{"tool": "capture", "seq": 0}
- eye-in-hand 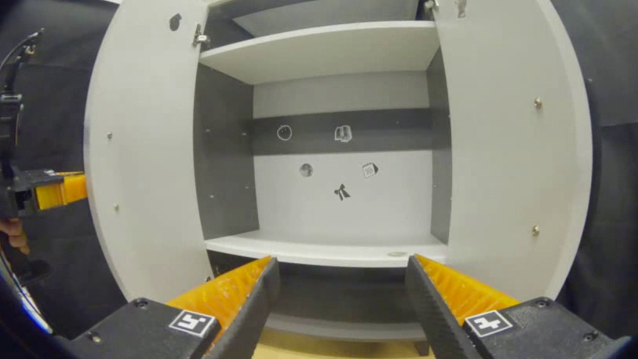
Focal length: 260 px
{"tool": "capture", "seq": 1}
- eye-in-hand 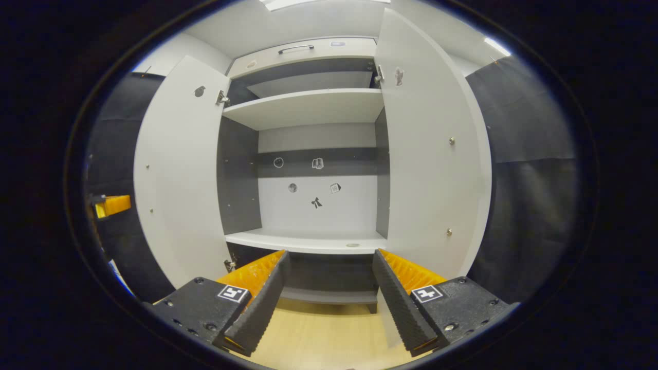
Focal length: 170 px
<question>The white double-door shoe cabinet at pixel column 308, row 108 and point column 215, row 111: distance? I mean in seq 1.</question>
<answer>around 29.0 cm</answer>
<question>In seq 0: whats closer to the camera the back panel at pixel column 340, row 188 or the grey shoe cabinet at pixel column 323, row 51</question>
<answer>the grey shoe cabinet</answer>
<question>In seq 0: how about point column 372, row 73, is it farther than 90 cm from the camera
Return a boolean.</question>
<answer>false</answer>
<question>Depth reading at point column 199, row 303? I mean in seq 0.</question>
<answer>around 9.4 cm</answer>
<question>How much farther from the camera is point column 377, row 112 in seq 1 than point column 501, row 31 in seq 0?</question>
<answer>34.9 cm</answer>
